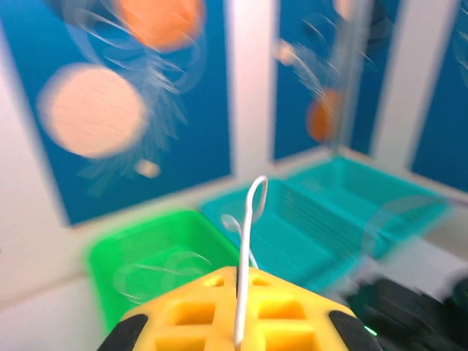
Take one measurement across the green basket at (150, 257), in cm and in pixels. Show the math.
Actual size ~ 25.4 cm
Opposite edges: (97, 288), (214, 227)
Apparent size = sqrt((214 - 97)**2 + (288 - 227)**2) = 132 px
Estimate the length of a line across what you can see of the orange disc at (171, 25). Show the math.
Actual size ~ 15.3 cm
Opposite edges: (126, 25), (202, 25)
Apparent size = 202 - 126 = 76 px
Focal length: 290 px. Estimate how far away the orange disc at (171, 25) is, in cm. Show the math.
Distance from the camera = focal length * actual size / apparent size = 290 * 15.3 / 76 = 58.4 cm
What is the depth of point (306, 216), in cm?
74.4
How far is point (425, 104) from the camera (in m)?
0.715
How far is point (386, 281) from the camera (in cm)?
31.8
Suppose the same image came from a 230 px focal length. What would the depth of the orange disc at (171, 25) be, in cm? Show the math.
Distance from the camera = focal length * actual size / apparent size = 230 * 15.3 / 76 = 46.3 cm
